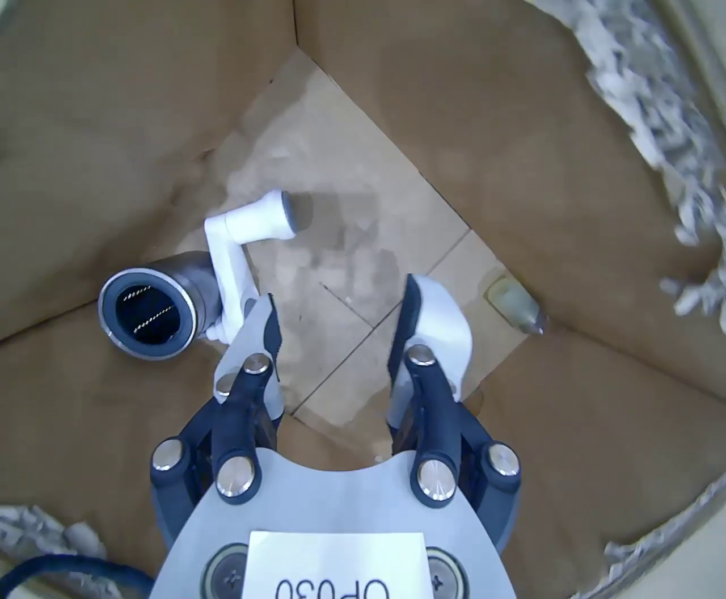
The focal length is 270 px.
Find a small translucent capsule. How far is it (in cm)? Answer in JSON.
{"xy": [512, 303], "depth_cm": 20.9}
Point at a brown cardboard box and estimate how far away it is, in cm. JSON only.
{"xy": [140, 84], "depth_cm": 10.2}
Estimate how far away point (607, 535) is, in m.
0.115
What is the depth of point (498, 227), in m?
0.170
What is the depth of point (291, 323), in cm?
22.0
